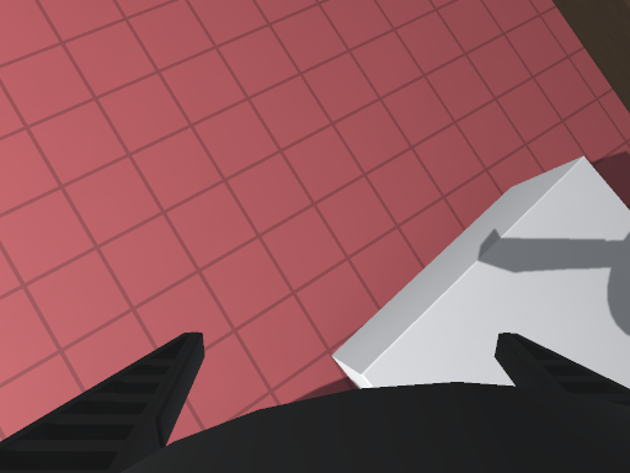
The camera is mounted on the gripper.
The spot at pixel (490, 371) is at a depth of 0.19 m.
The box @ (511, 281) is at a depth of 0.20 m.
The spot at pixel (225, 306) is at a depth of 0.24 m.
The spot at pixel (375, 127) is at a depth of 0.28 m.
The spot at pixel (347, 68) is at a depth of 0.28 m.
